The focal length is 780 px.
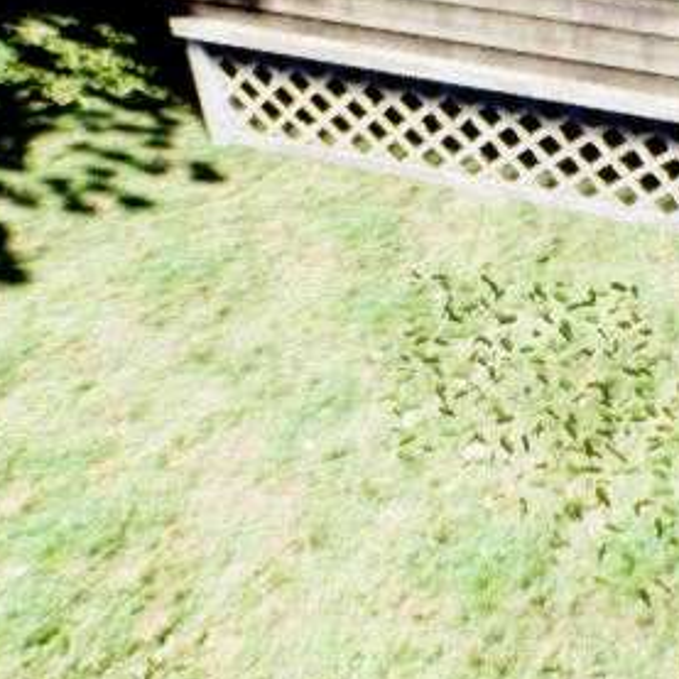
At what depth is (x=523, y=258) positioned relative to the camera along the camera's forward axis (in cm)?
537

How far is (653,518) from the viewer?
3.84m

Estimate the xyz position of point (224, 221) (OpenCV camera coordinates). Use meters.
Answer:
(-0.78, -0.88, 6.04)

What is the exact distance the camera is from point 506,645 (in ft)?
11.6

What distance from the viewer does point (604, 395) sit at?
4.42 m

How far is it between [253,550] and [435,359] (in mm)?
1486

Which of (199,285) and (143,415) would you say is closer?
(143,415)

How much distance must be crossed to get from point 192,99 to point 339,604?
5081 mm

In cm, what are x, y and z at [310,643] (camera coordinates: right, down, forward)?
(-10, 136, 372)

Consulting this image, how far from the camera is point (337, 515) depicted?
164 inches

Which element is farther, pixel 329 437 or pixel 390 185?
pixel 390 185

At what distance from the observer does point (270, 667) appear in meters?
3.68

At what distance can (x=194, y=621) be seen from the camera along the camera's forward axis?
12.8 ft

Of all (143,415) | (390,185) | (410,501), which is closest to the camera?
(410,501)

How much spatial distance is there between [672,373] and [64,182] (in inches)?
189

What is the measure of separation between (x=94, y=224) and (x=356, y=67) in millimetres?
2209

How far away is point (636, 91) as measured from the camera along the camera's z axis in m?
4.74

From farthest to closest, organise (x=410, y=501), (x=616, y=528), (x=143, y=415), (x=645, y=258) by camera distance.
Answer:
(x=645, y=258) > (x=143, y=415) > (x=410, y=501) > (x=616, y=528)

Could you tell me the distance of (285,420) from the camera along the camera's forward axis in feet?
15.3

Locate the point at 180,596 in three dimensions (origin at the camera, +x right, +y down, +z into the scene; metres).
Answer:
(-0.69, 1.19, 4.00)

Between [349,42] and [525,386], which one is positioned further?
[349,42]

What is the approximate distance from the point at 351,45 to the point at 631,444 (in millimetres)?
3338

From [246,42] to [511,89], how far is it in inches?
77.8
